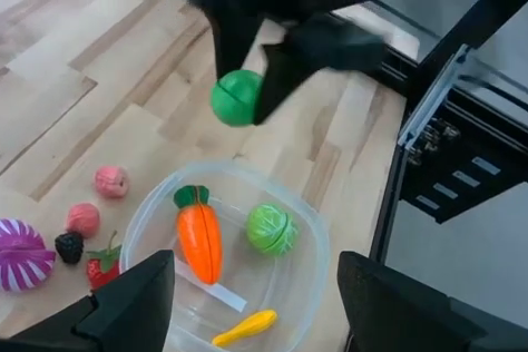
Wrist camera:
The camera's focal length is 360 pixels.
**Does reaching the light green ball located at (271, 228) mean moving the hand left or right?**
right

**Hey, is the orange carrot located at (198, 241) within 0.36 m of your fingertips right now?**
yes

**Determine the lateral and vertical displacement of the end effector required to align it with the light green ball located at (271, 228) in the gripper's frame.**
0.032 m to the right / 0.081 m down

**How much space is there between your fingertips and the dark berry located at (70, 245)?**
0.237 m

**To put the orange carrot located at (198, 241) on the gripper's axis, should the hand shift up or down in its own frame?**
down

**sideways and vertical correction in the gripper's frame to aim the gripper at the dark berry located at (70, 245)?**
0.140 m to the left / 0.081 m down

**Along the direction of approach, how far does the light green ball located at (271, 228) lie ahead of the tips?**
0.207 m

